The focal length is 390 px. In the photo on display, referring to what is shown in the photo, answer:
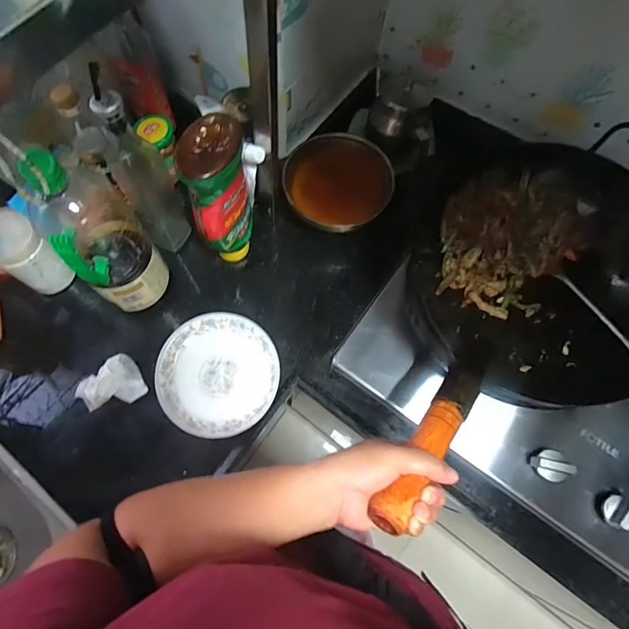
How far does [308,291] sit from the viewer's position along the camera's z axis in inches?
25.06

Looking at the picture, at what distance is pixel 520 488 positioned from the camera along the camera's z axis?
0.56 meters

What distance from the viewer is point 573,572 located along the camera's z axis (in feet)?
1.74

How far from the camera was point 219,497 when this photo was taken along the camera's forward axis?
33.2 cm

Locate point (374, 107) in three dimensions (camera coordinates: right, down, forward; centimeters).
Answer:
(9.2, -33.4, 65.3)

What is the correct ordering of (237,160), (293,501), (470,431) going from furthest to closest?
(470,431), (237,160), (293,501)

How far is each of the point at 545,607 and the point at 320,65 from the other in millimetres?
1500

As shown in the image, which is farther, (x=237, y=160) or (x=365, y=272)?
(x=365, y=272)

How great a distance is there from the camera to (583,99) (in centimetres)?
61.1

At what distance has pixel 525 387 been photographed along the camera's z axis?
1.656 ft

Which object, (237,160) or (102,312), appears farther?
(102,312)

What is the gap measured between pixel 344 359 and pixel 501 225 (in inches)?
10.62

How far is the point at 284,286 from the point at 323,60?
1.120 feet

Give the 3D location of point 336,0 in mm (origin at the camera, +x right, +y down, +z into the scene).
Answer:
(25, -414, 528)

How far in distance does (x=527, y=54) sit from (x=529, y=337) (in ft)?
1.35

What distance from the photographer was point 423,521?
1.116ft

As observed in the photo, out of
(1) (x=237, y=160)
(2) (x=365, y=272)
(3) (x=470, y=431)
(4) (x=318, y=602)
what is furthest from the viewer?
(3) (x=470, y=431)

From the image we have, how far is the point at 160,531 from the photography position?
31.0 centimetres

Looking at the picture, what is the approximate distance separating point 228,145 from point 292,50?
0.607ft

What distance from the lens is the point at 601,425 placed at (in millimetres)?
594

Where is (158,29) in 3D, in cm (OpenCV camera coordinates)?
(-23.3, -41.9, 55.9)

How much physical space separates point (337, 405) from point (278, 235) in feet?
0.96

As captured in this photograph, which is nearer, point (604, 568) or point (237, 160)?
point (237, 160)
